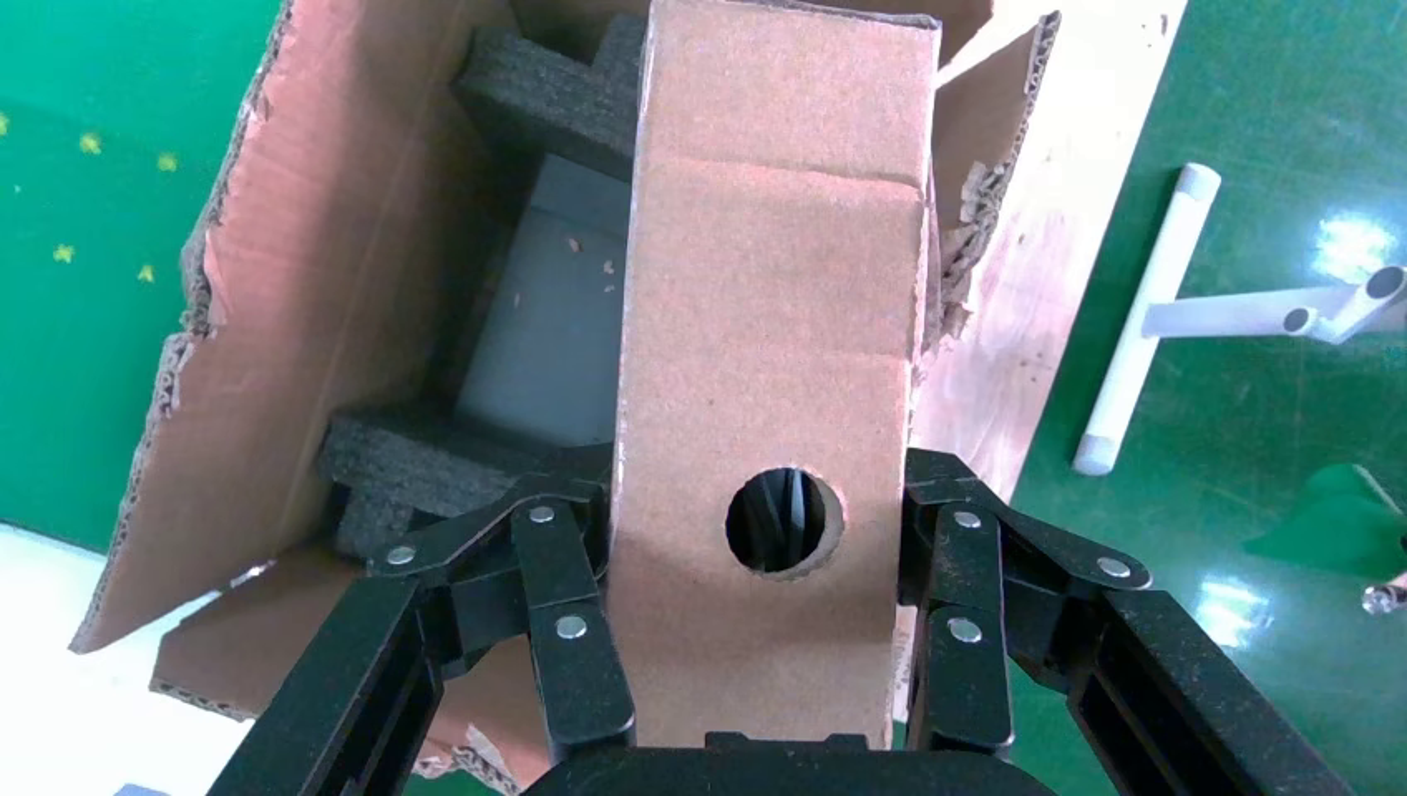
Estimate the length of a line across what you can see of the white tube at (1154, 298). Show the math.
Physical span ≈ 51.2 cm
Edge pixels: (1088, 474), (1205, 166)
Span in the image = √((1205 - 1088)² + (474 - 166)²) = 329 px
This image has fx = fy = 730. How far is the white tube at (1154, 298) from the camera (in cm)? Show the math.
Distance from the camera = focal length × physical span / span in the image = 730 × 51.2 / 329 = 113.6 cm
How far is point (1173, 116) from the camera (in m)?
1.09
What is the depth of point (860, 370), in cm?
12.3
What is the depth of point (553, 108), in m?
0.43
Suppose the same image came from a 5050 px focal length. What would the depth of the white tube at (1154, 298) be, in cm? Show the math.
Distance from the camera = focal length × physical span / span in the image = 5050 × 51.2 / 329 = 785.9 cm
